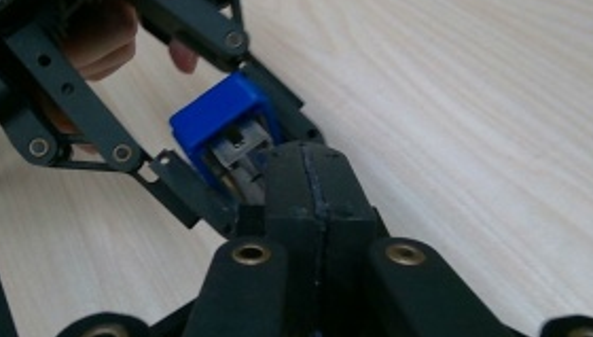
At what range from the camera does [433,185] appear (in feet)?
0.795

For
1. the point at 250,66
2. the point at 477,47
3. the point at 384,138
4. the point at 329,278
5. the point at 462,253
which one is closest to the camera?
the point at 329,278

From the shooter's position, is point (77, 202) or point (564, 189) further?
point (77, 202)

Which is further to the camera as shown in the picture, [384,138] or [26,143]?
[384,138]

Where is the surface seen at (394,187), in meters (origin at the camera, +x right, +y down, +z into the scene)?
(0.051, 0.010, 0.244)

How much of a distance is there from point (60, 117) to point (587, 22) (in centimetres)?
28.9

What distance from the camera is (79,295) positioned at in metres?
0.239

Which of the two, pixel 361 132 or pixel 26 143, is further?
pixel 361 132

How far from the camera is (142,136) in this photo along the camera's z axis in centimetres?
28.3

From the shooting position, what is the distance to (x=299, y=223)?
6.6 centimetres

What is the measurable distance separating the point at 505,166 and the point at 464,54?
76 millimetres

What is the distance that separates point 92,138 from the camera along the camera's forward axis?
12.5 centimetres

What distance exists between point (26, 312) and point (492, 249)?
240 millimetres

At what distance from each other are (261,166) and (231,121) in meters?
0.016

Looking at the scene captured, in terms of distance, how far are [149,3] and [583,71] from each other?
238mm

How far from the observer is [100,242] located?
252 millimetres

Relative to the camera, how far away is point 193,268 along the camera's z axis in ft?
0.783

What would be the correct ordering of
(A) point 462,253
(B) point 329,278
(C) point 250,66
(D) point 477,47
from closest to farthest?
(B) point 329,278 < (C) point 250,66 < (A) point 462,253 < (D) point 477,47

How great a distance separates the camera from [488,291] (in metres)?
0.215

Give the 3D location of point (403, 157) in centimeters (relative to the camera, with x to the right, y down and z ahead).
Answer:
(5.7, -0.6, 25.2)

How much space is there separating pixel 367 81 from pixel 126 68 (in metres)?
0.166

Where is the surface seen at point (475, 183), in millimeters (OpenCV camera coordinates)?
(90, 7, 240)

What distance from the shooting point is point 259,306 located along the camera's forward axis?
2.04 inches
